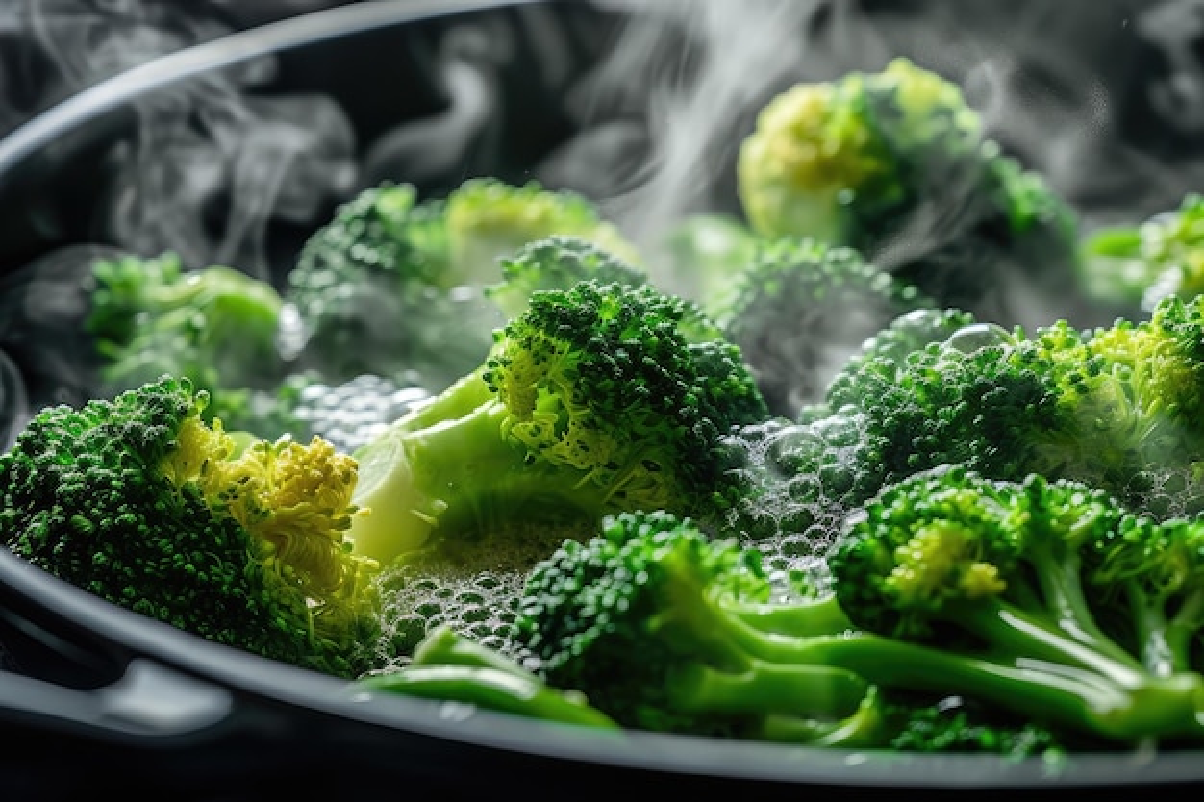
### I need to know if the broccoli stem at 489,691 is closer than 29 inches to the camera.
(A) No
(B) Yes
B

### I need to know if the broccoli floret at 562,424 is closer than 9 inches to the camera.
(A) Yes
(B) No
B

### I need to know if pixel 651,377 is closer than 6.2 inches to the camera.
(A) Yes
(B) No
B

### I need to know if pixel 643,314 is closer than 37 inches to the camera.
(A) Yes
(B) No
A

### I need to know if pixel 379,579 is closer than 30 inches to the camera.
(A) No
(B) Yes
B

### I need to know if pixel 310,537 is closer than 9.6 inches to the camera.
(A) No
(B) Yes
A

